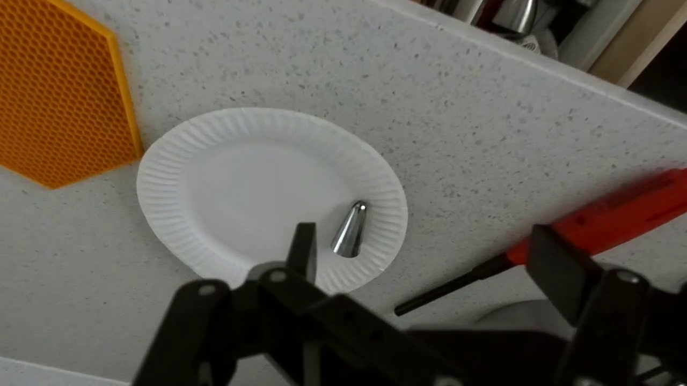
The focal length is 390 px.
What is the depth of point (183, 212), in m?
0.349
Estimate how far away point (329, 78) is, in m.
0.266
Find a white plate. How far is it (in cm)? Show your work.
Pixel: (258, 182)
Endpoints: (136, 191), (407, 207)
Size in pixels = sqrt((407 - 136)^2 + (207 - 191)^2) = 271 px
Real size ≈ 22.3 cm
Depth = focal length * real size / size in pixels = 390 * 22.3 / 271 = 32.1 cm
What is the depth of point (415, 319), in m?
0.458
